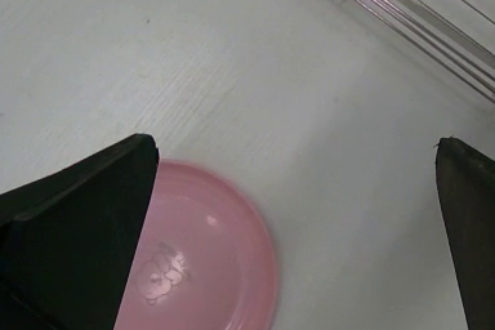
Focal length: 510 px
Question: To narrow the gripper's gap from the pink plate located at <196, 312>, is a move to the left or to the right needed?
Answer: Left

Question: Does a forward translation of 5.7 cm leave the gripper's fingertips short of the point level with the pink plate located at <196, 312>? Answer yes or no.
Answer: No

